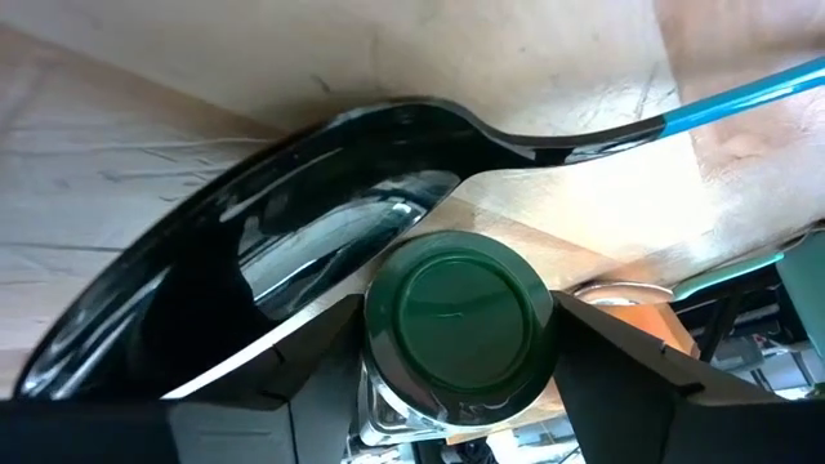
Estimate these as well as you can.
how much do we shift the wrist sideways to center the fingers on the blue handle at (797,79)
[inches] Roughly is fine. 2 inches to the right
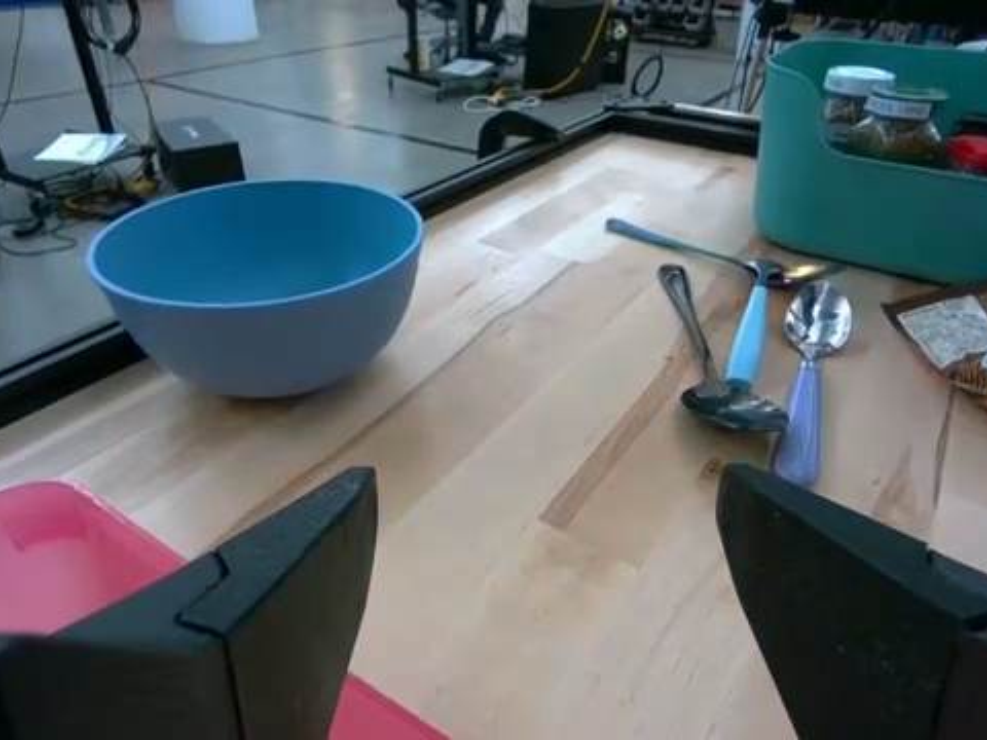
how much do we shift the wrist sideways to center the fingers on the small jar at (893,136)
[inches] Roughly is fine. 10 inches to the right
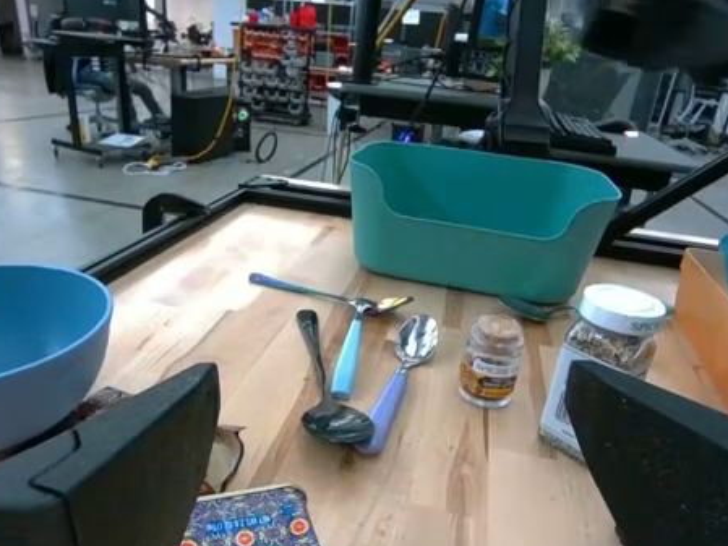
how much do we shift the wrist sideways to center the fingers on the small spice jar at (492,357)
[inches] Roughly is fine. 3 inches to the right
